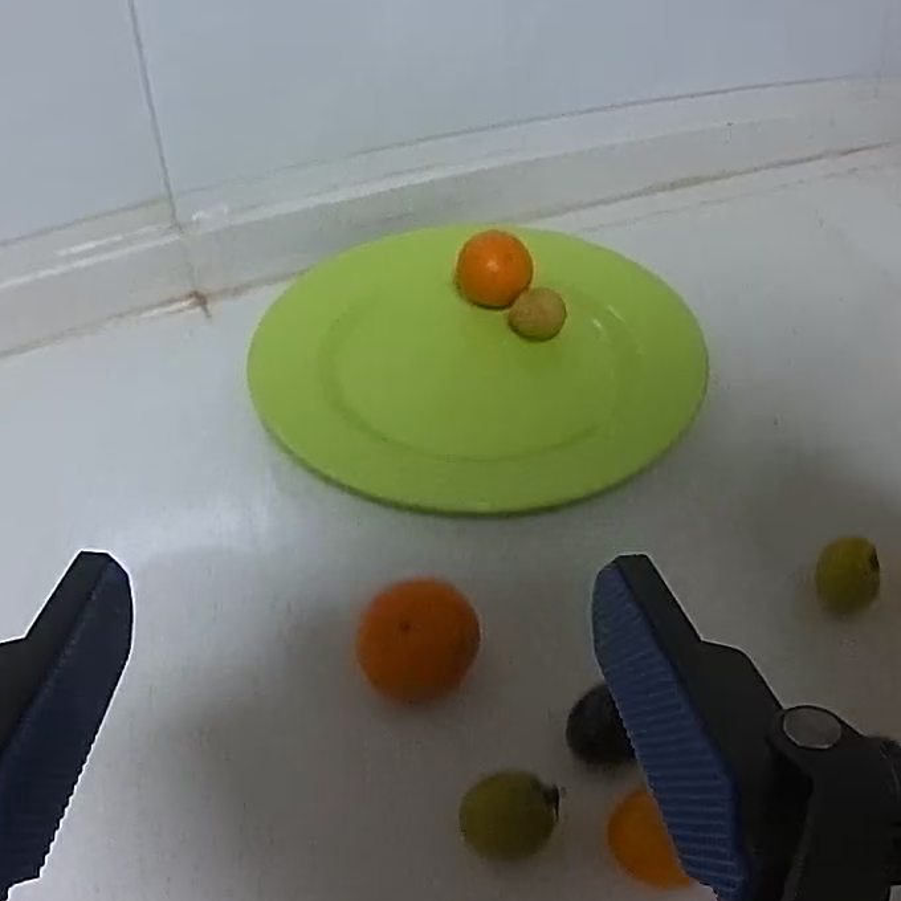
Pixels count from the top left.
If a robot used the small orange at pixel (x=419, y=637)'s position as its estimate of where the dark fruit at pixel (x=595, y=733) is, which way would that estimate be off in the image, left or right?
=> Left
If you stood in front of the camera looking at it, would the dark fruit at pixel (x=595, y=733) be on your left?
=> Yes
